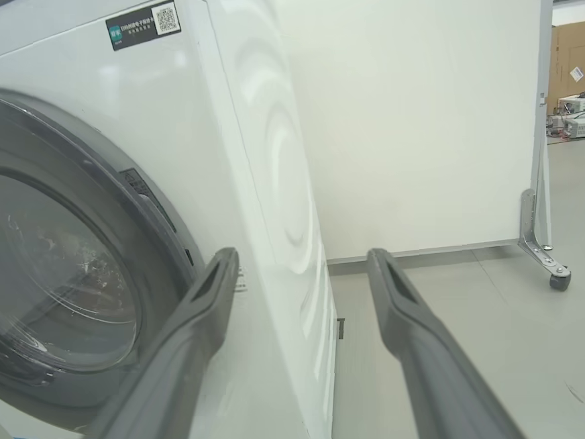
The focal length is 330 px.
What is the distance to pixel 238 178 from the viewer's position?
0.324 meters

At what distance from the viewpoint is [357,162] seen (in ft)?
3.151

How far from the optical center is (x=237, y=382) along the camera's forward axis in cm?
41.4

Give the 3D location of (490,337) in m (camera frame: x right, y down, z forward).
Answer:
(0.459, 0.273, 0.735)

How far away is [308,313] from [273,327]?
0.185 metres

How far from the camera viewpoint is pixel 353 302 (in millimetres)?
981

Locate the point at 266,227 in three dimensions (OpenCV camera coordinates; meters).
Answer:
(-0.031, 0.009, 0.380)

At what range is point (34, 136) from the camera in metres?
0.276

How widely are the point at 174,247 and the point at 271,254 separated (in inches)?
4.51

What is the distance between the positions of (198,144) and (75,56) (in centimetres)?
12.7

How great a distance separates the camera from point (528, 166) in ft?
3.009

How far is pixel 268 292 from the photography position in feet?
1.185

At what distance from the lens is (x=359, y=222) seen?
1018 millimetres

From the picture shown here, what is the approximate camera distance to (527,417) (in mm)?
541

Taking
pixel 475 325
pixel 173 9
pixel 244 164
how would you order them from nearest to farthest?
pixel 173 9, pixel 244 164, pixel 475 325

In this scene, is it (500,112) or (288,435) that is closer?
(288,435)

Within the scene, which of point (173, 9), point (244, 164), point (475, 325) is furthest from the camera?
point (475, 325)

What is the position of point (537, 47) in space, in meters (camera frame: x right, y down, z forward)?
(0.592, -0.416, 0.818)

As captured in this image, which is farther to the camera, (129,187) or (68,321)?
(68,321)

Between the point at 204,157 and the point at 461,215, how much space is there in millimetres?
885

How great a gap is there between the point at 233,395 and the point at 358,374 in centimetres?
39.1

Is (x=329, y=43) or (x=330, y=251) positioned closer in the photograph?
(x=329, y=43)

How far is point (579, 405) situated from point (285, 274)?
23.41 inches
